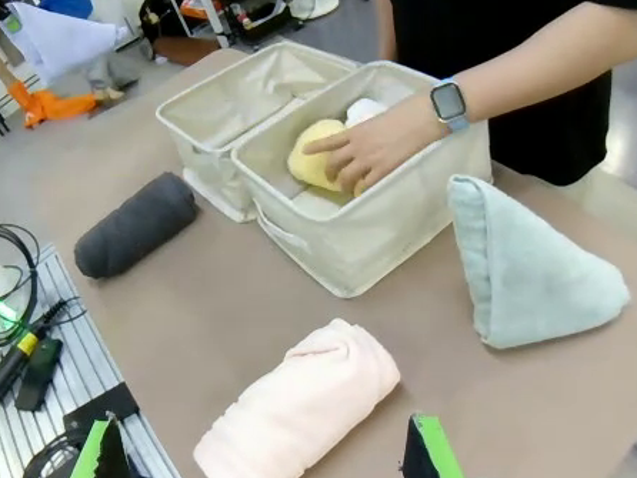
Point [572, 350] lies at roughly 20.3 inches from the camera.
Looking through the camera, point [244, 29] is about 121.7 inches away.
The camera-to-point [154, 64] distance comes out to 137.2 inches.
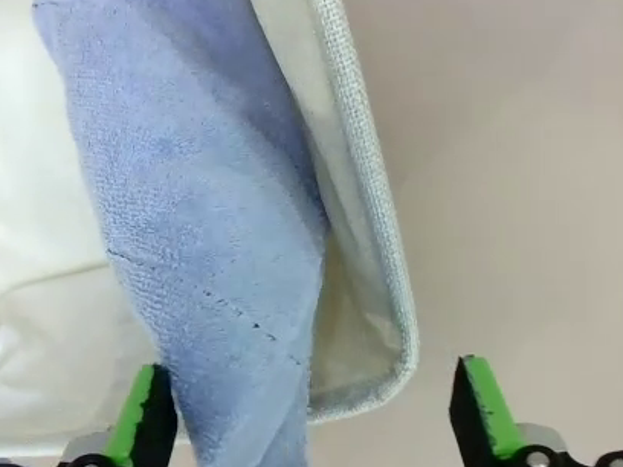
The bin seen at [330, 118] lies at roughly 6.1 inches from the camera.
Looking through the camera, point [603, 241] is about 13.4 inches away.
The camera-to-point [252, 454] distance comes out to 5.4 inches.
